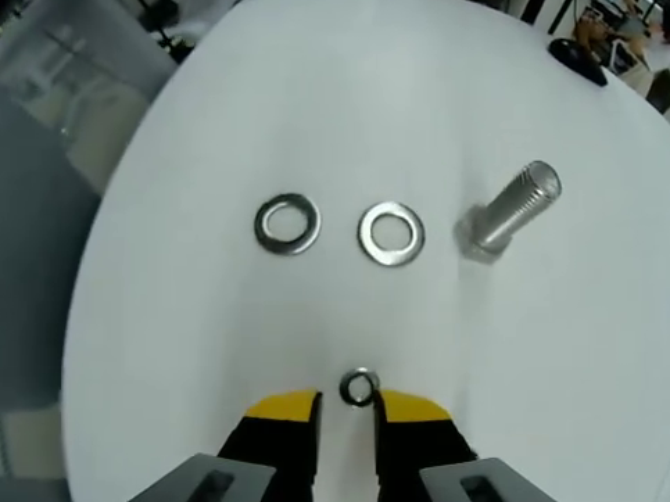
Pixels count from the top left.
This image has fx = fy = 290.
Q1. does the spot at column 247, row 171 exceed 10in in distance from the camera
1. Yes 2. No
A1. 2

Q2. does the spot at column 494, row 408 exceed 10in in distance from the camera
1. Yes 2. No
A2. 2

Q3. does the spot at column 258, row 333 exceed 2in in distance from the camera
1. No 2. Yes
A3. 2

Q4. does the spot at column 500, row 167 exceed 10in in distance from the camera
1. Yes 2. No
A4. 2

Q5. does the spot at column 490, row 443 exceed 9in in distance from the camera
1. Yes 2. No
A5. 2

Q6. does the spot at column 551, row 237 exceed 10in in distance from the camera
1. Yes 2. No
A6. 2

